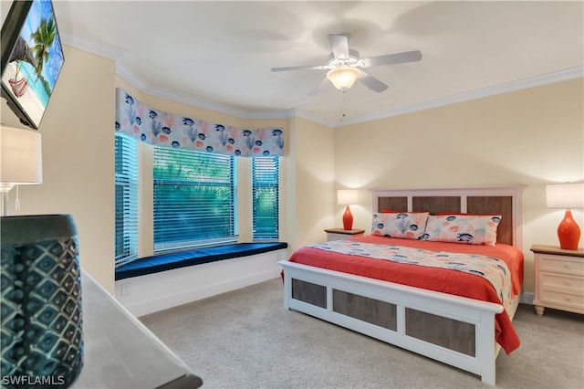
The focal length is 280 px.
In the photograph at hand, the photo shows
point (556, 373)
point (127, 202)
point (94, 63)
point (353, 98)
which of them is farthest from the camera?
point (353, 98)

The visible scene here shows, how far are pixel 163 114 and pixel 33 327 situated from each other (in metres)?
3.71

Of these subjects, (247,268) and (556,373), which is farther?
(247,268)

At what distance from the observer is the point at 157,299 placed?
10.4 ft

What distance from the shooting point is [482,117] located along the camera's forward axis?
3.72 metres

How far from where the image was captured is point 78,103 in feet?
7.92

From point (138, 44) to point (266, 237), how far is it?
3.10m

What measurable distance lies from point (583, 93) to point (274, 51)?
11.1 feet

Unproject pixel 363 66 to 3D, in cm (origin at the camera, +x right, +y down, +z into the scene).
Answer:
(61, -109, 239)

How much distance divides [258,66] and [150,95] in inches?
60.8

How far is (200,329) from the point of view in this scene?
2.71 m

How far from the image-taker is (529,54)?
2.78 m

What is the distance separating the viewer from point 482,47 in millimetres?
2637

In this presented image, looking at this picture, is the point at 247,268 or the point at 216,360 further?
the point at 247,268

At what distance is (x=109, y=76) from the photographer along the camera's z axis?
2.63 meters

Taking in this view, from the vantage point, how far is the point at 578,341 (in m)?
2.45

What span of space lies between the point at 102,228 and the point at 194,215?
1.50 m

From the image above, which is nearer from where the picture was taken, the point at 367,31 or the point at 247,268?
the point at 367,31

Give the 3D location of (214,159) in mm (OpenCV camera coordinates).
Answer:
(-1175, -536, 4293)

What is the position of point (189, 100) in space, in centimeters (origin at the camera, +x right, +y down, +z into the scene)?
(-143, -130, 392)

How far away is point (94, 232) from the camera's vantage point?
2504 millimetres

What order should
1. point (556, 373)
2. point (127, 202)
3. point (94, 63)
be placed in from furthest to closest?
1. point (127, 202)
2. point (94, 63)
3. point (556, 373)

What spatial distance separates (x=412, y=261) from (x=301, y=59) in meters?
2.21
